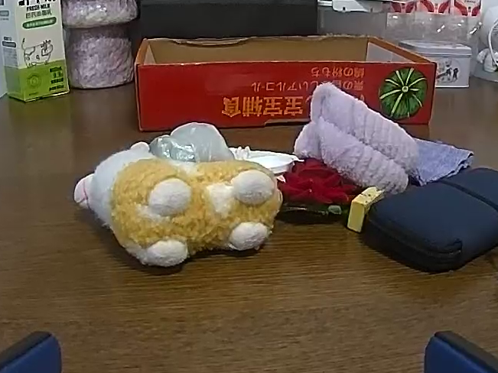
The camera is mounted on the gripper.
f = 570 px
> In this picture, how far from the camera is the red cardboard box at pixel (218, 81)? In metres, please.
Roughly 0.576 m.
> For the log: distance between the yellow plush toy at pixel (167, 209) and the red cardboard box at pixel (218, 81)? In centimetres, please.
29.6 cm
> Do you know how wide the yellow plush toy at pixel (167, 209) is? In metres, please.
0.060 m wide.
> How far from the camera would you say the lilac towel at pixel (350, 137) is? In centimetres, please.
The lilac towel at pixel (350, 137) sits about 37.5 cm away.
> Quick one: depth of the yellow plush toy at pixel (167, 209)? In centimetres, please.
Depth: 30.7 cm.
